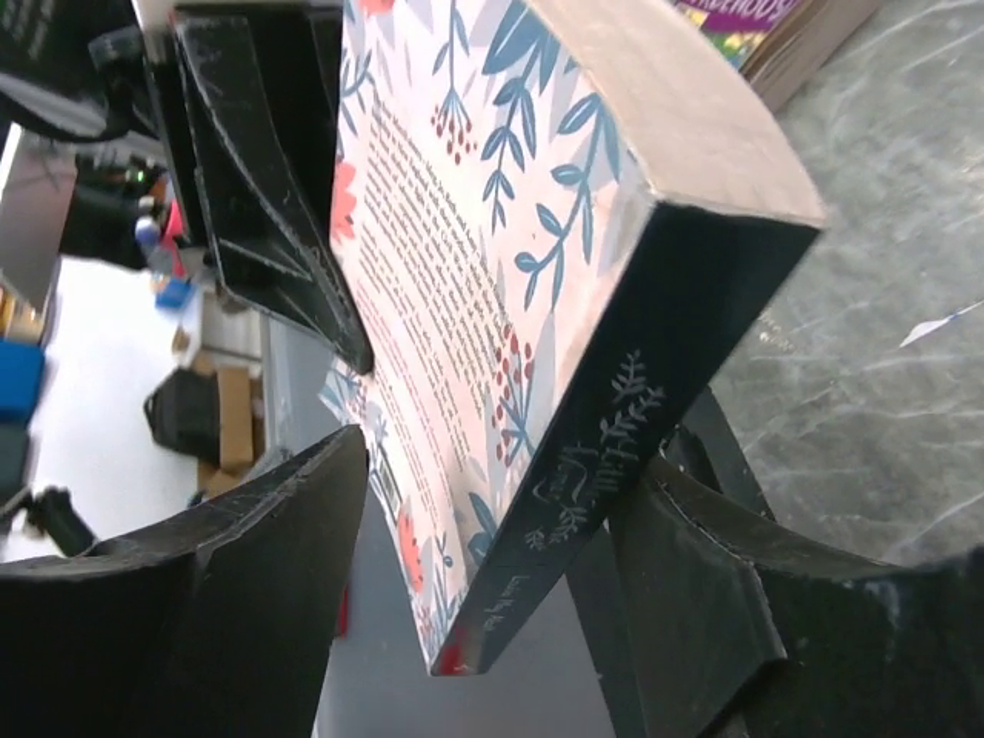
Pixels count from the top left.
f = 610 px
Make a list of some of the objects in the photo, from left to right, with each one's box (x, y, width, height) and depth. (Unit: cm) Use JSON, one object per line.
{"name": "blue box", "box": [0, 340, 45, 83], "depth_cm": 198.7}
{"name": "black bag", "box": [145, 369, 75, 97], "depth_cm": 209.4}
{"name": "cardboard box", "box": [191, 352, 24, 25], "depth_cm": 234.6}
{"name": "cardboard box", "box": [197, 460, 21, 29], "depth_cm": 222.4}
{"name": "cardboard box", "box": [215, 366, 40, 109], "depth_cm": 214.3}

